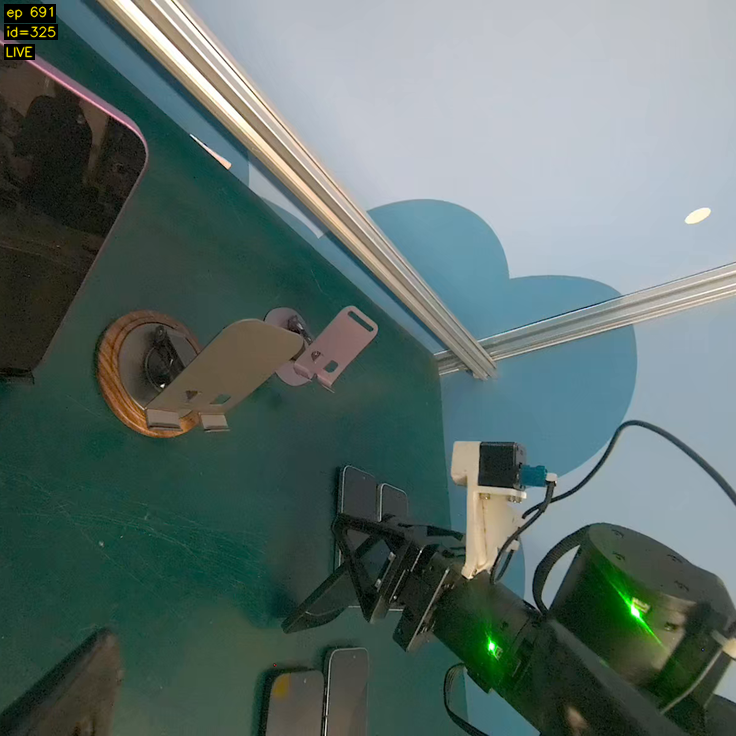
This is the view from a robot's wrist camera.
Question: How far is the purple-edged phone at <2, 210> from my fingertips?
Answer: About 19.2 cm

